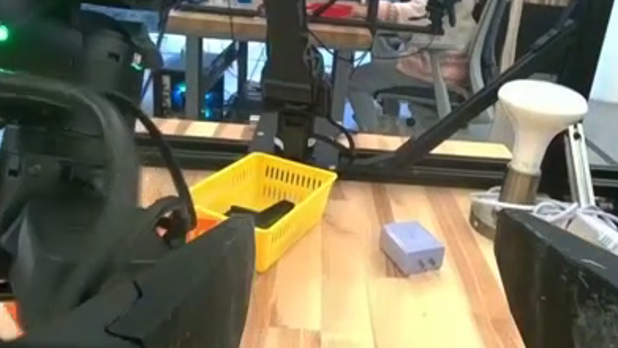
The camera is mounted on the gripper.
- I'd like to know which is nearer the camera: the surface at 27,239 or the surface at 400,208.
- Out of the surface at 27,239 and the surface at 400,208, closest to the camera is the surface at 27,239.
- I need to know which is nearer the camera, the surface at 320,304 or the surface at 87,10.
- Looking at the surface at 320,304 and the surface at 87,10, what sits nearer the lens is the surface at 87,10.
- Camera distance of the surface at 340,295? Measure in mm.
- The z-distance from the camera to the surface at 340,295 is 484 millimeters.
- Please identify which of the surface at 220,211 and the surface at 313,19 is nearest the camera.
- When the surface at 220,211 and the surface at 313,19 are compared by distance to the camera, the closer is the surface at 220,211.
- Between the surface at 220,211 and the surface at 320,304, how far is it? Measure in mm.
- The Euclidean distance from the surface at 320,304 to the surface at 220,211 measures 168 millimeters.
